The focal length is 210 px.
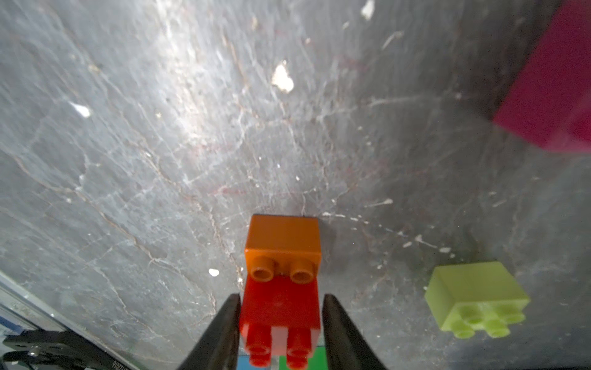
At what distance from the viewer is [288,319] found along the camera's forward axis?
0.080 metres

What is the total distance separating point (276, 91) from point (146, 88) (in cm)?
4.3

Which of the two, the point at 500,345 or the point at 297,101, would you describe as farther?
the point at 500,345

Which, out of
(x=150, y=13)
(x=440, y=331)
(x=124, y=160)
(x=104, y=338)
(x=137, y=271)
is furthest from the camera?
(x=104, y=338)

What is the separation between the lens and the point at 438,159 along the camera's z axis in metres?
0.078

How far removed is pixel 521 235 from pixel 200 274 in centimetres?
17.3

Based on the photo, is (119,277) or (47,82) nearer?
(47,82)

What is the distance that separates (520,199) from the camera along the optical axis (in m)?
0.087

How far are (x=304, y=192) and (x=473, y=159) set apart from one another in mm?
65

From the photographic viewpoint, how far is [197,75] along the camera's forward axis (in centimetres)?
6.5

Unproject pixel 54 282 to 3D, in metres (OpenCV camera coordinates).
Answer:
(-0.164, 0.064, 0.147)

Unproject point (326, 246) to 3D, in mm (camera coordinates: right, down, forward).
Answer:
(22, 30, 110)

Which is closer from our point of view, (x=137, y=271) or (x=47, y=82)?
(x=47, y=82)

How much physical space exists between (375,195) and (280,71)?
0.060m

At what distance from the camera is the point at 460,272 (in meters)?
0.111

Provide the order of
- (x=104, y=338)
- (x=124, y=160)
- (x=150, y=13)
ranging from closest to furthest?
(x=150, y=13), (x=124, y=160), (x=104, y=338)

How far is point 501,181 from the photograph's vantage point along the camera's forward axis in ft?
0.270

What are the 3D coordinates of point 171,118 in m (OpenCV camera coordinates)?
(-0.040, -0.022, 0.074)

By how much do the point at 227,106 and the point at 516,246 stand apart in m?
0.150

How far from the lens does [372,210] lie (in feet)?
0.310

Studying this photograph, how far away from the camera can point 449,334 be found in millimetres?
168

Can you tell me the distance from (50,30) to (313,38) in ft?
0.251

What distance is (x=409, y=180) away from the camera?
8.4 centimetres
